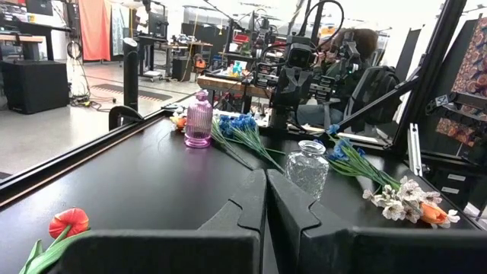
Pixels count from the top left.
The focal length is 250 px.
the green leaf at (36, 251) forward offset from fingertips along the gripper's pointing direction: 0.102 m
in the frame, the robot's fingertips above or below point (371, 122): below
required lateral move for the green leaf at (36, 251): left
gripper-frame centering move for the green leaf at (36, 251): 0.228 m left; 0.142 m down
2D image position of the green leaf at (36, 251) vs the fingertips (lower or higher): lower
